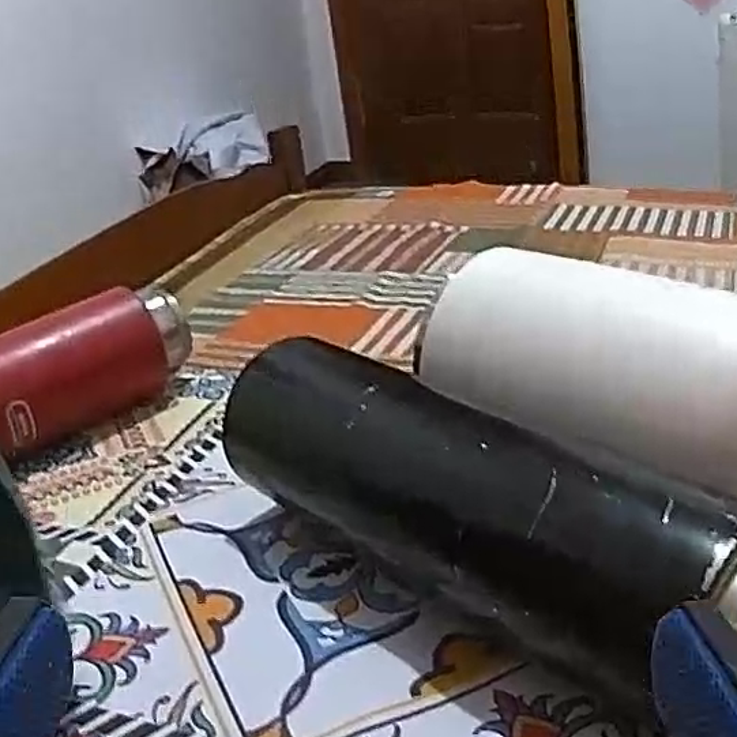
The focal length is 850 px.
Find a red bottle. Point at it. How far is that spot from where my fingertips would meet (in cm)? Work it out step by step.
Where the fingertips would meet: pixel (364, 630), depth ≈ 12.9 cm
Red bottle: pixel (44, 382), depth ≈ 38.5 cm
Forward = object depth - fingertip depth = 38.5 - 12.9 = 25.6 cm
Right of the fingertips ≈ -15.1 cm
Down from the fingertips ≈ -4.4 cm
Distance = √(forward² + right² + down²) = √(25.6² + (-15.1)² + (-4.4)²) = 30.0 cm
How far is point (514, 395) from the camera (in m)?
0.274
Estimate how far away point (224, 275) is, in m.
1.201
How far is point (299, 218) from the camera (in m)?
1.409
